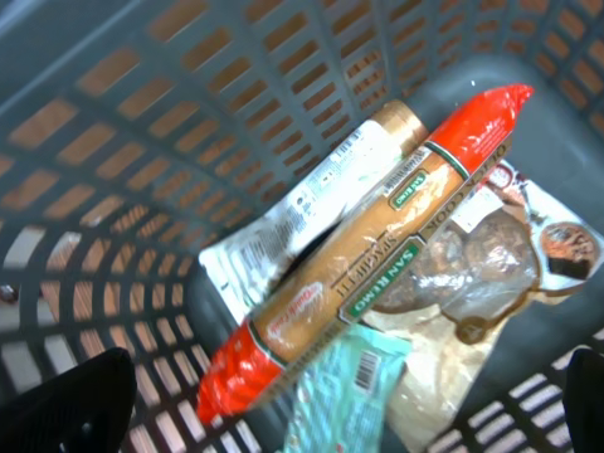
- Would you say point (397, 305) sits under 20 centimetres away from the camera?
- no
- what is distance of point (391, 286) to the camera
A rough figure will do.
- 31 centimetres
- Give the depth of point (568, 25) relative to the camera. A rough figure will do.
- 26 centimetres
- Between point (120, 366) and point (320, 108), which is further from where the shot was taken?
- point (320, 108)
- Can you tell how far point (263, 322) is from the camera? A rough figure will do.
- 29 centimetres
- Does point (542, 355) lie beyond 20 centimetres of the camera?
- yes
